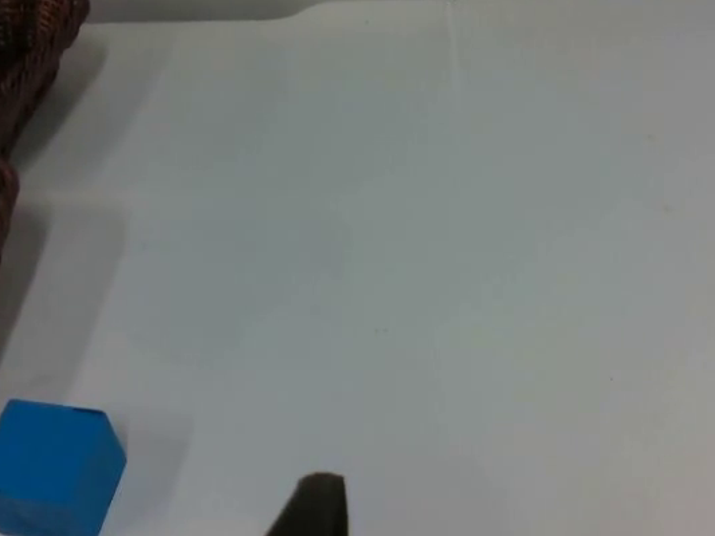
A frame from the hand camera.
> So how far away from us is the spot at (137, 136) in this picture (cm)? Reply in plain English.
Approximately 61.7 cm.
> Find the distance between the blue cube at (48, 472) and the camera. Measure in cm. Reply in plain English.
38.0 cm, roughly.
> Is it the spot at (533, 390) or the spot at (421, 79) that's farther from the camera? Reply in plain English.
The spot at (421, 79), by depth.
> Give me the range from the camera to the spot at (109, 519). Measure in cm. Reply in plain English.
Approximately 41.2 cm.
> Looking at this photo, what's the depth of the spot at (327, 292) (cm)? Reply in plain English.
Somewhere near 50.9 cm.
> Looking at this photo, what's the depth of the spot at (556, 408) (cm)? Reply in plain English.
Estimated at 44.6 cm.
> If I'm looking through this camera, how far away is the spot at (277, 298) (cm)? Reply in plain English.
Roughly 50.7 cm.
